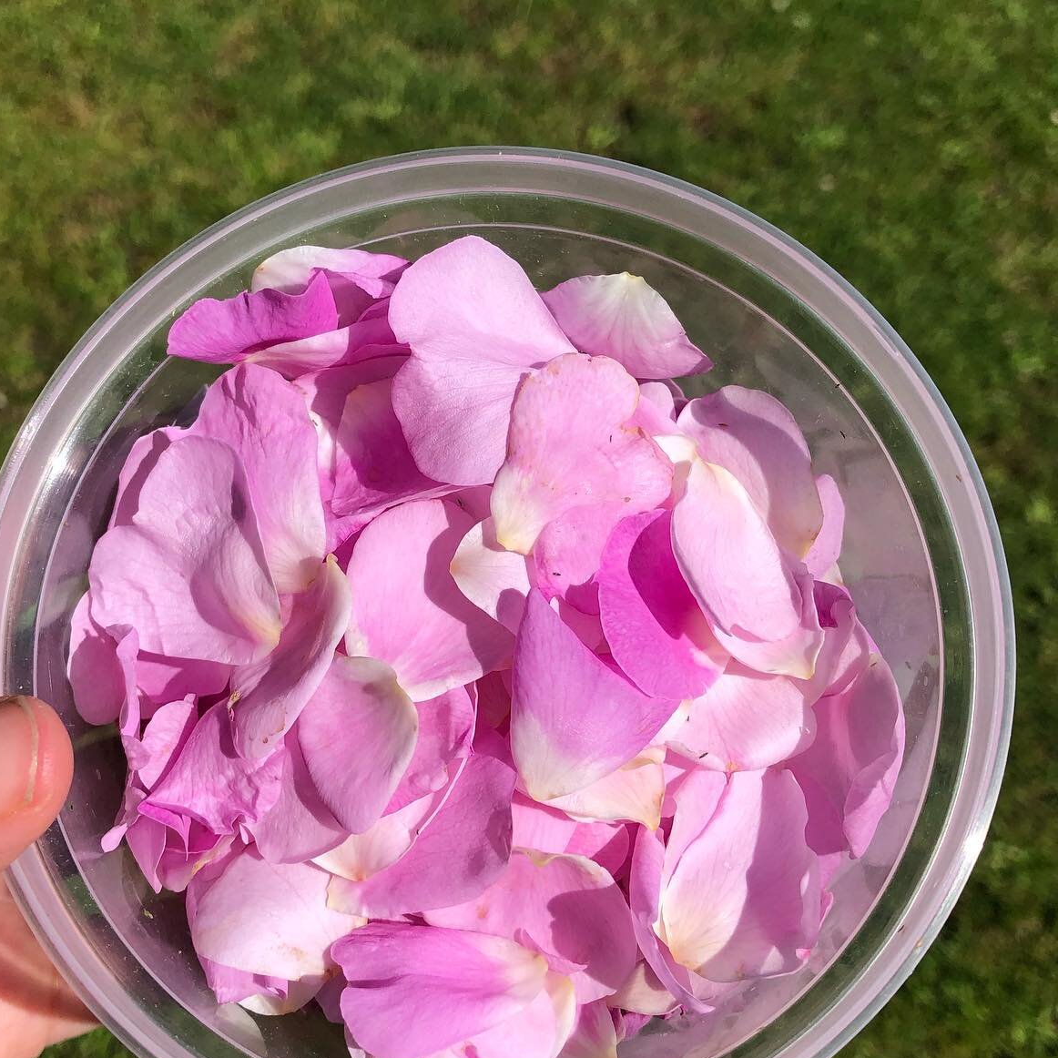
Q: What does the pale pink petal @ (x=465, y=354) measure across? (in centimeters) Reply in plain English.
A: Edge to edge, the pale pink petal @ (x=465, y=354) spans 2.7 centimeters.
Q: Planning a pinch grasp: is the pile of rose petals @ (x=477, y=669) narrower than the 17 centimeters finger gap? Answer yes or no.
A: Yes
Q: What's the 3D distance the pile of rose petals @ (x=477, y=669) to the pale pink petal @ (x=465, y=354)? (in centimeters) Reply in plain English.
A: In the real scene, the pile of rose petals @ (x=477, y=669) and the pale pink petal @ (x=465, y=354) are separated by 3.5 centimeters, point to point.
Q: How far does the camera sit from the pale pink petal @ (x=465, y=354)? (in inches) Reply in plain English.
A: The camera sees the pale pink petal @ (x=465, y=354) at a depth of 7.7 inches.
